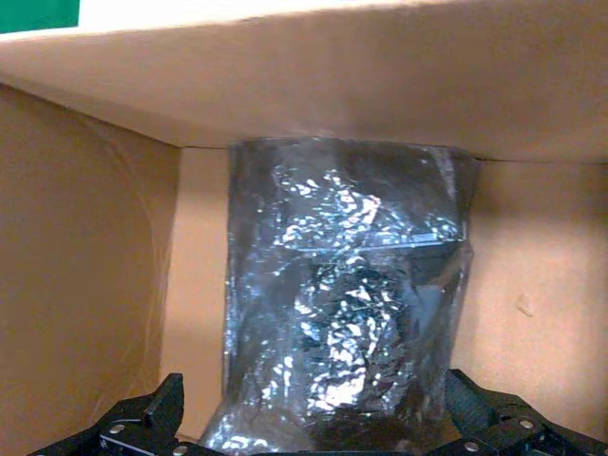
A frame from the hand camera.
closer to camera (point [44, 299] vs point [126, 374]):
point [44, 299]
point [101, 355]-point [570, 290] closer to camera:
point [570, 290]
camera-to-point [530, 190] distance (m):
0.227
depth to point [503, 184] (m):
0.232
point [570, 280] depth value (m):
0.219
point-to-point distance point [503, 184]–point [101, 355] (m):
0.290
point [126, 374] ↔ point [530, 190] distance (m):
0.307
